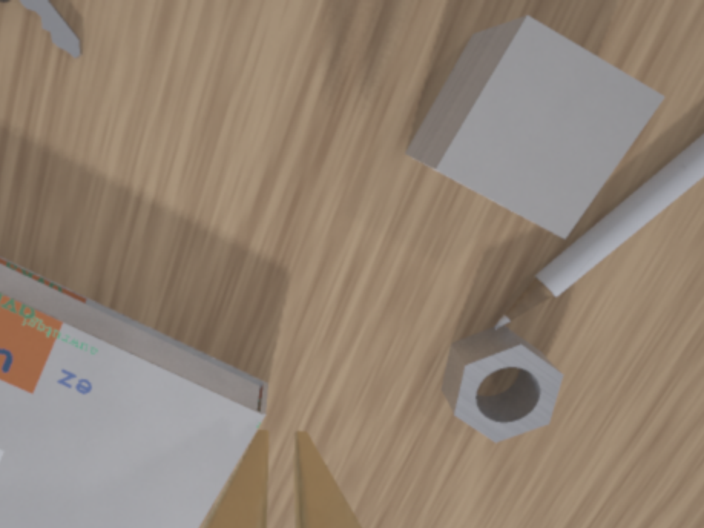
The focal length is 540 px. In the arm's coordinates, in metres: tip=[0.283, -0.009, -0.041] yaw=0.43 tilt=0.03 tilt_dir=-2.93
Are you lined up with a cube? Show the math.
Cube: at (532, 122)
Going straight down, the gripper lands at: (284, 369)
Offset right in the image ~ 0.058 m
Offset up in the image ~ 0.090 m
Image right, in the arm's axes = (cos(yaw), sin(yaw)) = (cos(0.43), sin(0.43)) = (0.909, 0.417)
Image up, in the arm's axes = (-sin(yaw), cos(yaw)) = (-0.417, 0.909)
Move = offset right * image right + offset up * image up = 0.058 * (0.909, 0.417) + 0.090 * (-0.417, 0.909) = (0.015, 0.106) m
Target = tip + move = (0.283, -0.009) + (0.015, 0.106) = (0.298, 0.097) m
Distance to move = sqrt(0.015**2 + 0.106**2) = 0.107 m
Lined up (within 0.02 m)? 0.107 >= 0.02, so no
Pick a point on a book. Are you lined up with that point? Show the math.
Book: at (3, 413)
Going straight down, the gripper lands at: (284, 369)
Offset right in the image ~ -0.092 m
Offset up in the image ~ -0.009 m
Image right, in the arm's axes = (cos(yaw), sin(yaw)) = (cos(0.43), sin(0.43)) = (0.909, 0.417)
Image up, in the arm's axes = (-sin(yaw), cos(yaw)) = (-0.417, 0.909)
Move = offset right * image right + offset up * image up = -0.092 * (0.909, 0.417) + (-0.009) * (-0.417, 0.909) = (-0.080, -0.047) m
Target = tip + move = (0.283, -0.009) + (-0.080, -0.047) = (0.203, -0.056) m
Distance to move = sqrt((-0.080)**2 + (-0.047)**2) = 0.093 m
Lined up (within 0.02 m)? 0.093 >= 0.02, so no
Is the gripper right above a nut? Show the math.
Nut: at (506, 405)
Going straight down, the gripper lands at: (284, 369)
Offset right in the image ~ 0.079 m
Offset up in the image ~ -0.007 m
Image right, in the arm's axes = (cos(yaw), sin(yaw)) = (cos(0.43), sin(0.43)) = (0.909, 0.417)
Image up, in the arm's axes = (-sin(yaw), cos(yaw)) = (-0.417, 0.909)
Move = offset right * image right + offset up * image up = 0.079 * (0.909, 0.417) + (-0.007) * (-0.417, 0.909) = (0.075, 0.027) m
Target = tip + move = (0.283, -0.009) + (0.075, 0.027) = (0.358, 0.018) m
Distance to move = sqrt(0.075**2 + 0.027**2) = 0.080 m
Lined up (within 0.02 m)? 0.080 >= 0.02, so no
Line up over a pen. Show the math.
Pen: at (648, 201)
Going straight down, the gripper lands at: (284, 369)
Offset right in the image ~ 0.110 m
Offset up in the image ~ 0.066 m
Image right, in the arm's axes = (cos(yaw), sin(yaw)) = (cos(0.43), sin(0.43)) = (0.909, 0.417)
Image up, in the arm's axes = (-sin(yaw), cos(yaw)) = (-0.417, 0.909)
Move = offset right * image right + offset up * image up = 0.110 * (0.909, 0.417) + 0.066 * (-0.417, 0.909) = (0.072, 0.106) m
Target = tip + move = (0.283, -0.009) + (0.072, 0.106) = (0.355, 0.097) m
Distance to move = sqrt(0.072**2 + 0.106**2) = 0.128 m
Lined up already (within 0.02 m)? 0.128 >= 0.02, so no
